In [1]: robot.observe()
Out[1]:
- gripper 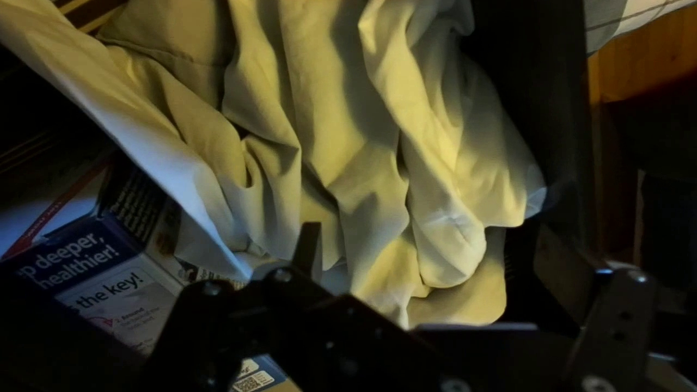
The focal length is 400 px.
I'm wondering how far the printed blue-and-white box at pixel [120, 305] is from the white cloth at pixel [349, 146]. Just about 15.4 centimetres.
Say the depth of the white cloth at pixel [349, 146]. The camera is 21.5 centimetres from the white cloth at pixel [349, 146].
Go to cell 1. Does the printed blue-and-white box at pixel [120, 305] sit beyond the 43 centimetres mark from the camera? nope
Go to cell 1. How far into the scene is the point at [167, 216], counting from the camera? About 23.4 centimetres from the camera.
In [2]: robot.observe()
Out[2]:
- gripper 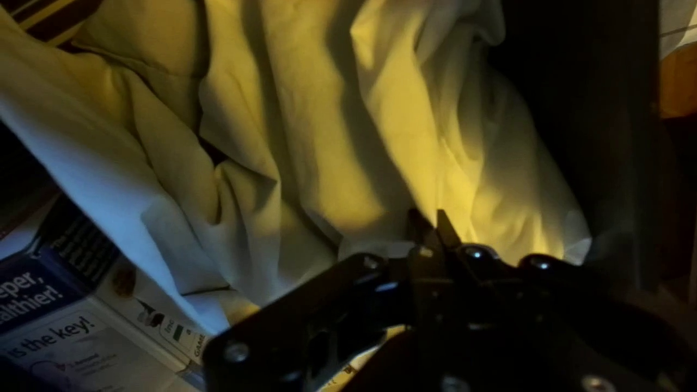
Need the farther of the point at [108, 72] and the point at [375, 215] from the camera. The farther one is the point at [108, 72].
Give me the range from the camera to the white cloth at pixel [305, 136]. About 16.9 centimetres.
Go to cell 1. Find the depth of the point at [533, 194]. About 22.6 centimetres.
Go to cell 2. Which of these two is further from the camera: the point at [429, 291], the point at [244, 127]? The point at [244, 127] is the more distant one.
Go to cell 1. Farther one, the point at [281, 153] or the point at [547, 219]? The point at [547, 219] is the more distant one.
